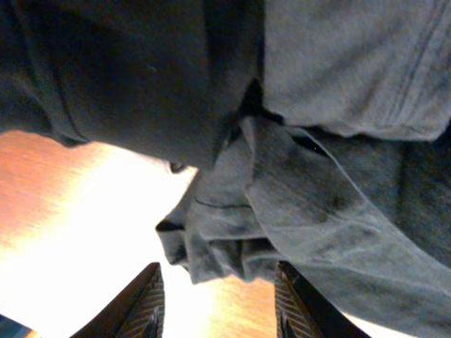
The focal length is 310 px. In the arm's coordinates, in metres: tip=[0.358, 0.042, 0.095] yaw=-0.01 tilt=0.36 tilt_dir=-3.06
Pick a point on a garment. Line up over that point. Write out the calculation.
Garment: pixel (316, 207)
Where the gripper would land: (263, 190)
Error right in the picture: about 0.025 m
Error up in the picture: about -0.005 m
Picture right, in the arm's axes = (cos(yaw), sin(yaw)) = (cos(-0.01), sin(-0.01)) = (1.000, -0.010)
Picture up, in the arm's axes = (-sin(yaw), cos(yaw)) = (0.010, 1.000)
Move = error right * picture right + error up * picture up = 0.025 * (1.000, -0.010) + (-0.005) * (0.010, 1.000) = (0.025, -0.005) m
Goal = tip + move = (0.358, 0.042) + (0.025, -0.005) = (0.383, 0.037) m
Length of the move = sqrt(0.025^2 + (-0.005)^2) = 0.025 m
Lined up already (within 0.02 m)? 0.025 >= 0.02, so no
